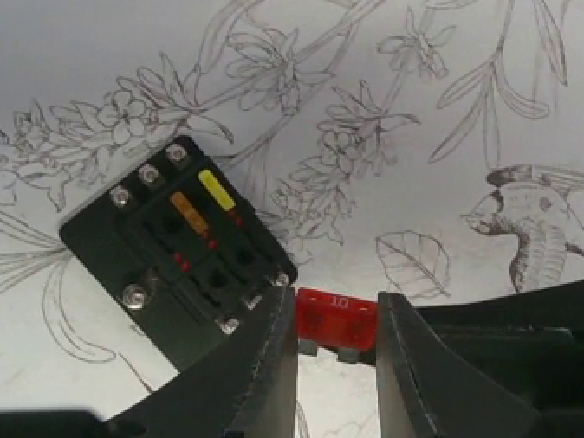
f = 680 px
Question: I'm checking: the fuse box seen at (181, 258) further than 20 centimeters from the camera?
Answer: yes

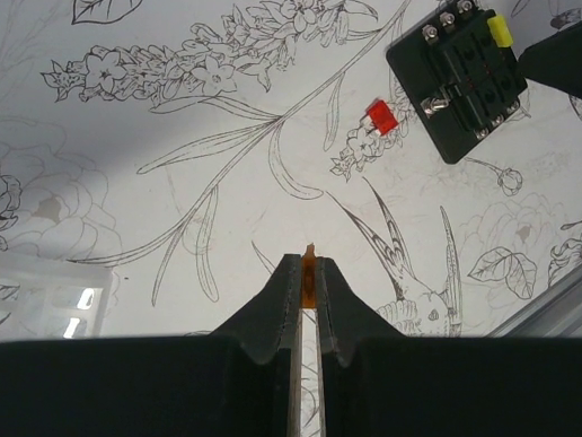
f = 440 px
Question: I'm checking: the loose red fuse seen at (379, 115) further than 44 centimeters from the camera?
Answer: no

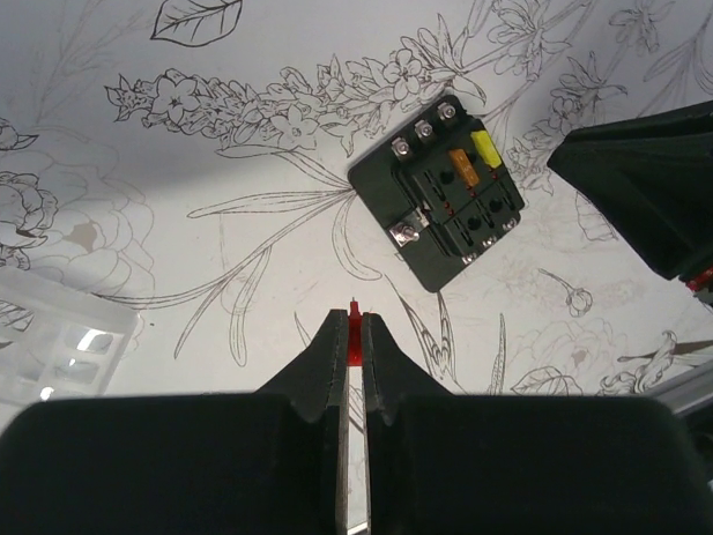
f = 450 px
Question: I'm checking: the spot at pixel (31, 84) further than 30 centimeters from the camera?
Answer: no

